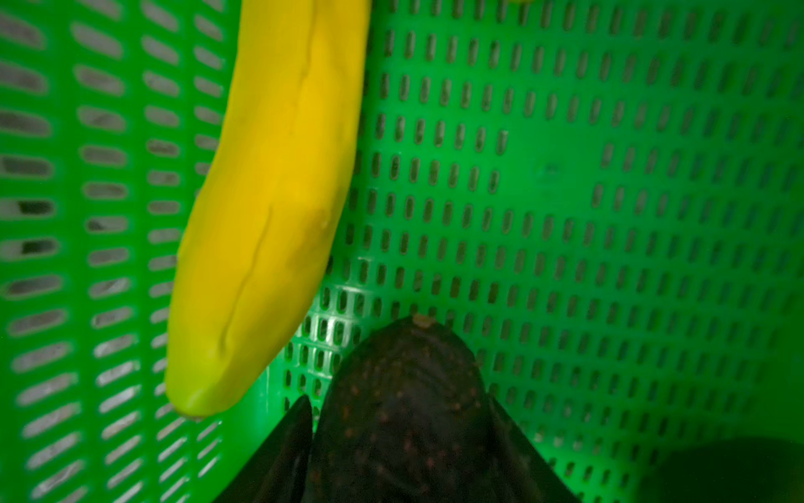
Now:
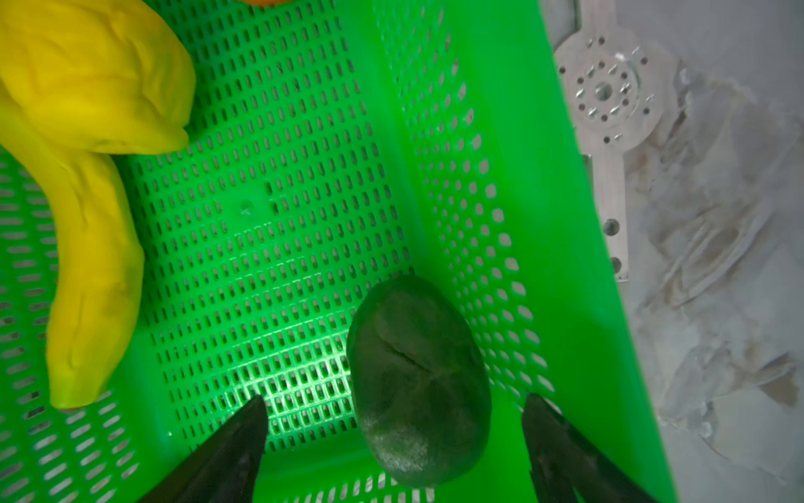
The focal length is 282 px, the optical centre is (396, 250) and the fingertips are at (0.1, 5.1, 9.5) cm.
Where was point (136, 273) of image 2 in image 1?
[343, 196]
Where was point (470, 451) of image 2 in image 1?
out of view
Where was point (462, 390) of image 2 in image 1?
out of view
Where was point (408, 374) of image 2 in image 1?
out of view
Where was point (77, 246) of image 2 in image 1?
[281, 99]
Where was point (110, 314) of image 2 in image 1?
[298, 266]
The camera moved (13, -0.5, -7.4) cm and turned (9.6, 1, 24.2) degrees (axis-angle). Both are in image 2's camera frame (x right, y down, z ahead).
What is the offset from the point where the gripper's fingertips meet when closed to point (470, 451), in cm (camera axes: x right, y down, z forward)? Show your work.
Same point in image 1: out of view, so can't triangulate
Depth ~ 10.7 cm
Right of the camera ~ 2.8 cm
Down from the camera ~ 7.1 cm
Offset = (right, down, depth) - fingertips = (2.8, 7.1, 10.7) - (0.1, 5.1, 9.5) = (2.7, 2.0, 1.2) cm
Between the fingers? no
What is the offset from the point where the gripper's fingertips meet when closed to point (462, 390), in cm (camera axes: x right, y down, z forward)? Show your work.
Same point in image 1: out of view, so can't triangulate
Depth ~ 10.7 cm
Right of the camera ~ 2.5 cm
Down from the camera ~ 5.0 cm
Offset = (right, down, depth) - fingertips = (2.5, 5.0, 10.7) - (0.1, 5.1, 9.5) = (2.4, -0.1, 1.2) cm
Between the fingers? maybe
